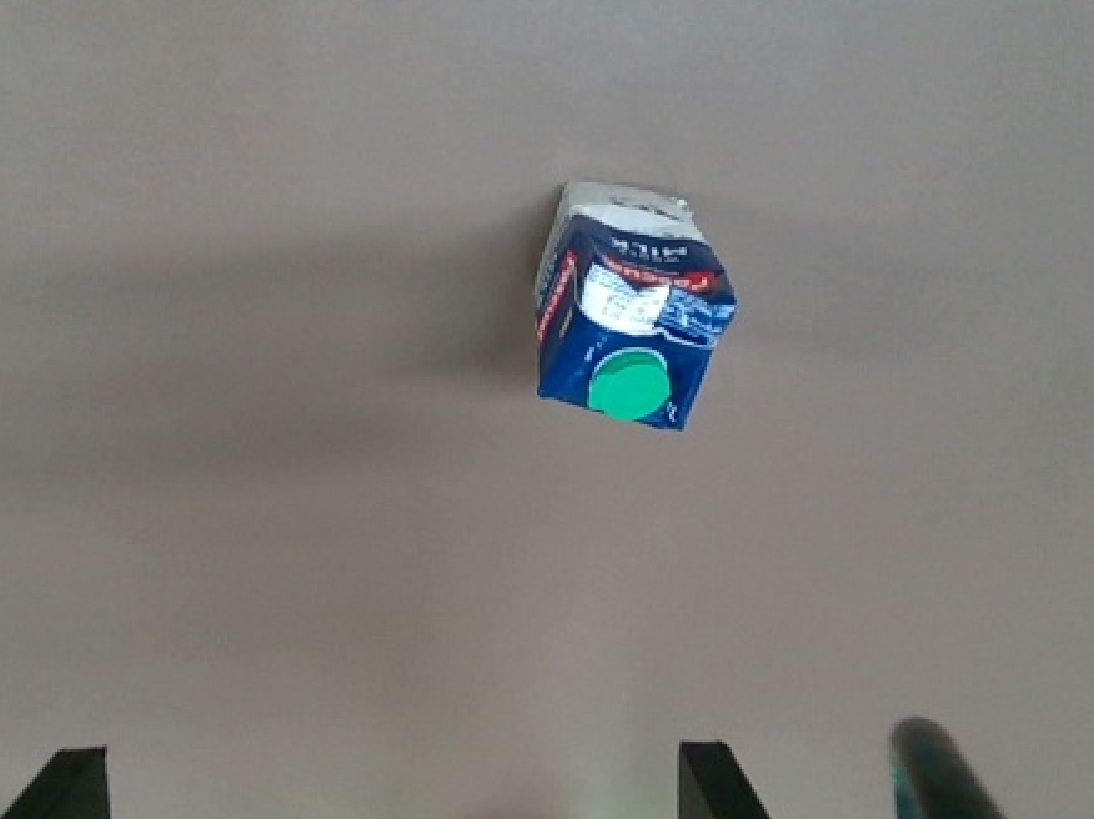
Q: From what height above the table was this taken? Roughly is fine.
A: approx. 59 cm
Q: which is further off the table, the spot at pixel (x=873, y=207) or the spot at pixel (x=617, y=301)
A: the spot at pixel (x=617, y=301)
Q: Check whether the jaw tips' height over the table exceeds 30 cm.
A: yep
